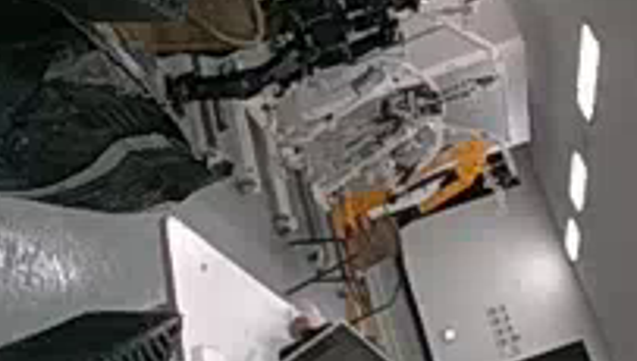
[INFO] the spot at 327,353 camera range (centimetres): 113
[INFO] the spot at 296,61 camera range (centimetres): 342
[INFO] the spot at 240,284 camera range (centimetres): 139
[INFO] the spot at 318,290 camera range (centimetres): 517
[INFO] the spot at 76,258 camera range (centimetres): 232
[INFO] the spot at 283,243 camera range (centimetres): 464
